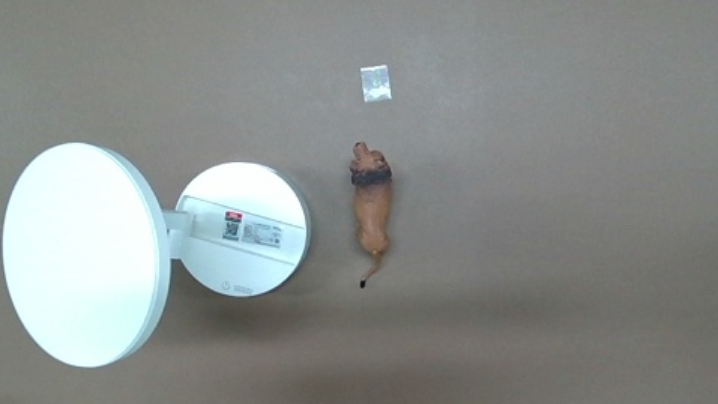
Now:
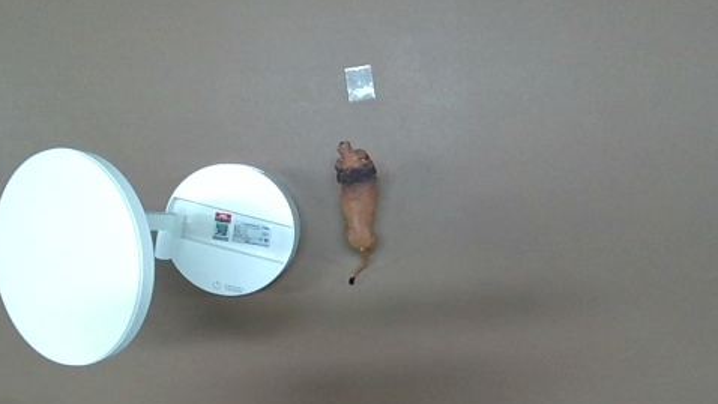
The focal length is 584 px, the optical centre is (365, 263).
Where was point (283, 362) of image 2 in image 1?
[290, 365]
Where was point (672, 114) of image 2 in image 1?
[692, 122]
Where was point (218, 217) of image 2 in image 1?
[229, 216]
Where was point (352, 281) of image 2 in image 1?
[363, 284]
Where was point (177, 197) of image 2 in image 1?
[188, 195]
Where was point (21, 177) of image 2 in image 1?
[35, 172]
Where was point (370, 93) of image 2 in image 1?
[385, 94]
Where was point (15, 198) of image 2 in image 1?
[29, 193]
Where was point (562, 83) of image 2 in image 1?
[581, 88]
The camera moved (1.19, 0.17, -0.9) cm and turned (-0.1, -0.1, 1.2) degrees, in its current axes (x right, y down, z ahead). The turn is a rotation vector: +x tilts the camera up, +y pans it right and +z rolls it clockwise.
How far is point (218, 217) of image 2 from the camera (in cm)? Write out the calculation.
Same point in image 1: (229, 216)
Lens distortion: small
Corrected for the turn = (229, 216) rotated by (0.1, 0.1, -1.2) degrees = (229, 218)
Parallax in x = 229 − 218 = 11 px
Pixels from centre = 229 − 365 = -136 px
Depth = (focal length × move right − pixels from centre × move ahead) ÷ parallax = (584 × 1.19 − (-136) × (-0.9)) ÷ 11 = (694.96 − 122.4) ÷ 11 = 572.56 ÷ 11 = 52.1 cm
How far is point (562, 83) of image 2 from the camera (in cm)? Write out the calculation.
Same point in image 1: (581, 88)
Lens distortion: small
Corrected for the turn = (581, 88) rotated by (0.1, 0.1, -1.2) degrees = (579, 82)
Parallax in x = 579 − 562 = 17 px
Pixels from centre = 579 − 365 = 214 px
Depth = (focal length × move right − pixels from centre × move ahead) ÷ parallax = (584 × 1.19 − 214 × (-0.9)) ÷ 17 = (694.96 − (-192.6)) ÷ 17 = 887.56 ÷ 17 = 52.2 cm
